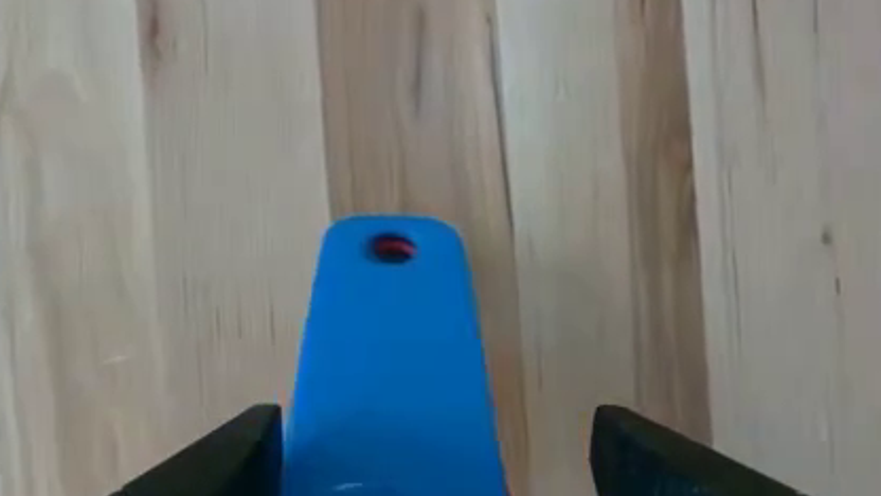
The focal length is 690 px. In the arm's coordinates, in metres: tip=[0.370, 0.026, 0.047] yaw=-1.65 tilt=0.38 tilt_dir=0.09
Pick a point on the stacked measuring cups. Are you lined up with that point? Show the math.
Stacked measuring cups: pixel (401, 486)
Spot straight below the gripper: (447, 439)
Gap right in the picture ≈ -0.007 m
Gap up in the picture ≈ -0.006 m
Picture right, in the arm's axes = (cos(yaw), sin(yaw)) = (cos(-1.65), sin(-1.65)) = (-0.079, -0.997)
Picture up, in the arm's axes = (-sin(yaw), cos(yaw)) = (0.997, -0.079)
Move = gap right * picture right + gap up * picture up = -0.007 * (-0.079, -0.997) + (-0.006) * (0.997, -0.079) = (-0.005, 0.007) m
New position = tip + move = (0.370, 0.026) + (-0.005, 0.007) = (0.365, 0.033) m
Distance to move = sqrt((-0.005)^2 + 0.007^2) = 0.009 m
Lined up (within 0.02 m)? 0.009 < 0.02, so yes
